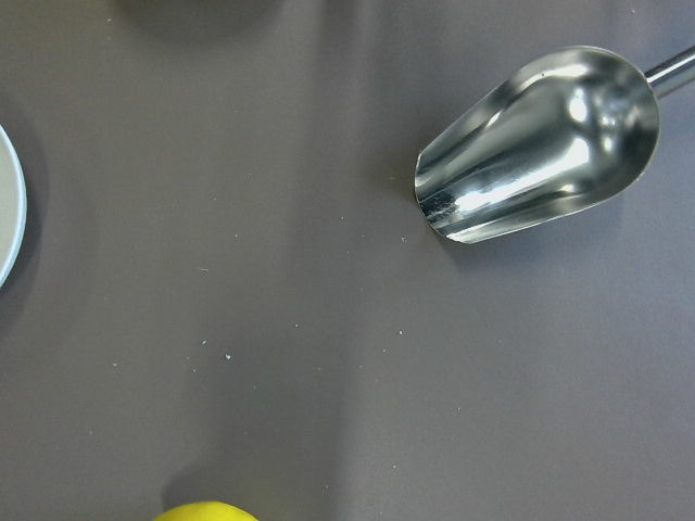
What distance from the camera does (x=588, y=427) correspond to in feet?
1.056

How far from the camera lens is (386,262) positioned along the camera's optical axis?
0.340 m

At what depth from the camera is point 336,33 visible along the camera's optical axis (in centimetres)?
35.7

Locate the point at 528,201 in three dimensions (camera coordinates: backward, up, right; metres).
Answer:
(-0.318, 0.036, 0.114)

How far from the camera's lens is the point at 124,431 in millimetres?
341

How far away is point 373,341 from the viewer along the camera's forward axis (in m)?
0.336

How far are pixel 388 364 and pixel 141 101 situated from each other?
255 millimetres

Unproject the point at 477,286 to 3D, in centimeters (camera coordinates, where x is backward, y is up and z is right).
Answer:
(-33.4, -1.8, 8.5)

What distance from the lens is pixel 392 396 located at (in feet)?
1.088

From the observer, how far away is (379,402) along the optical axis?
33.2 centimetres

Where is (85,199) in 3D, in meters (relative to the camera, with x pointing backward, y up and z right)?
(-0.358, 0.043, -0.188)

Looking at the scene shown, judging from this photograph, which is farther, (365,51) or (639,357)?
(365,51)

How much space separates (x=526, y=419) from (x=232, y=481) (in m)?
0.197

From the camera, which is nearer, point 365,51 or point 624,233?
point 624,233

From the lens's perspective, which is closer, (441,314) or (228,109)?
(441,314)

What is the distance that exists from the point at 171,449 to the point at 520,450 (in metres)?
0.231

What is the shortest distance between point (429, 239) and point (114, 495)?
274mm

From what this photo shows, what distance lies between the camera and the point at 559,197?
0.313 metres

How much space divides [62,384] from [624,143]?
15.77 inches

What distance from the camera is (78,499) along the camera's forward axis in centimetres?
33.9

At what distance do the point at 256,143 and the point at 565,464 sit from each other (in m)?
0.296
